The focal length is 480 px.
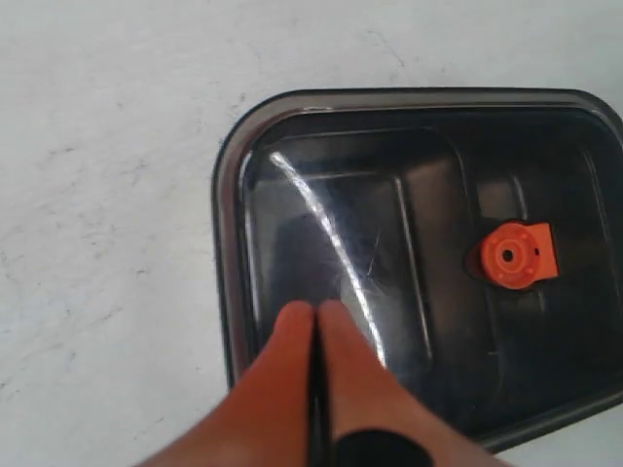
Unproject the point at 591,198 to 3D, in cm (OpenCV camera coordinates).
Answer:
(15.6, -0.7, 27.0)

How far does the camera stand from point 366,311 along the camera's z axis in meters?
0.259

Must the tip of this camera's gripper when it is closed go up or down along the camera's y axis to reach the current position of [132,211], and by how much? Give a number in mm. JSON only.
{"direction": "up", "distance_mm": 32}

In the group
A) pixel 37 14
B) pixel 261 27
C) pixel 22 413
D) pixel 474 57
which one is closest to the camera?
pixel 22 413

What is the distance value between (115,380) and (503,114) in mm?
224

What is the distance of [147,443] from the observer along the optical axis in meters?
0.219

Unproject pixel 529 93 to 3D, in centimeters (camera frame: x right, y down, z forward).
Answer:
(11.0, -6.0, 24.5)

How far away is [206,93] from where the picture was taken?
0.834ft

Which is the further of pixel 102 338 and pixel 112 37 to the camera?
pixel 112 37

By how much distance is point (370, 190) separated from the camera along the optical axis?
270 millimetres

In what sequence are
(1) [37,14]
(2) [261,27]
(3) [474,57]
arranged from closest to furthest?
1. (1) [37,14]
2. (2) [261,27]
3. (3) [474,57]

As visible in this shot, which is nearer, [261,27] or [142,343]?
[142,343]

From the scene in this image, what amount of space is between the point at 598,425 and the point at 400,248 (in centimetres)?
17.7

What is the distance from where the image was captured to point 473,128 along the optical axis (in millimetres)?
244

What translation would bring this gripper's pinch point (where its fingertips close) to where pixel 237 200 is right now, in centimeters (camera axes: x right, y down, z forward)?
(-3.0, -3.6, 6.6)

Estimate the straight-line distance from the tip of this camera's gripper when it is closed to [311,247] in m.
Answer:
0.134

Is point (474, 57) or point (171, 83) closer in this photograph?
point (171, 83)

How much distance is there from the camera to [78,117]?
0.756ft

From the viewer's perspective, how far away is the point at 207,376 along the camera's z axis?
9.14 inches

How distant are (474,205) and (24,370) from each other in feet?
0.742

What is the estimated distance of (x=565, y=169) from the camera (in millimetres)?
277

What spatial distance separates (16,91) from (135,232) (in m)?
0.083

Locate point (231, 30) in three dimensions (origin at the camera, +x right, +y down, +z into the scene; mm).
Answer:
(-44, -99, 265)

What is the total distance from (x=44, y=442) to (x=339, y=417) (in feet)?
0.629

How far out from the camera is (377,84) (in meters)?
0.291

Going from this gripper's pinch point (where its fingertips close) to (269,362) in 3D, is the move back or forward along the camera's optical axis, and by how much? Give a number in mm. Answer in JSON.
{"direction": "back", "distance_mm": 33}

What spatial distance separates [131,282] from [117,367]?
38mm
